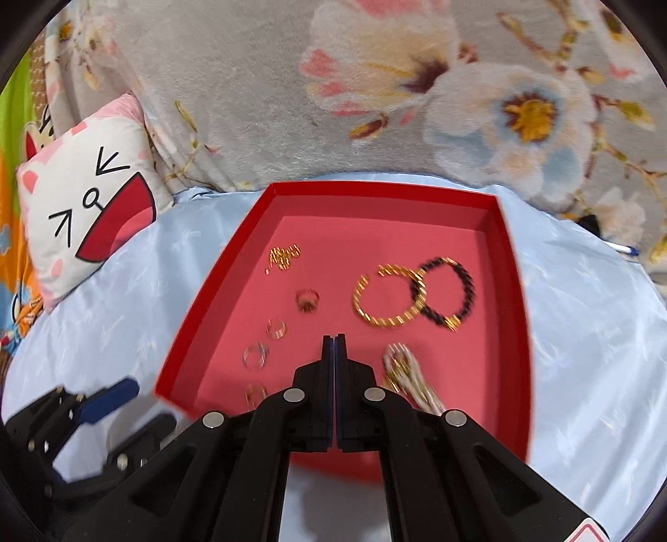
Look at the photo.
Seen from the camera, point [126, 231] lies at a depth of 33.5 centimetres.
Point [116, 234] sits 32.5 centimetres from the camera.
Measured from the camera, the farther of point [181, 302] and point [233, 191] is point [233, 191].
Of point [146, 124] and point [514, 277], the lower depth value goes to point [514, 277].
The depth of point [527, 112] is 17.2 centimetres.
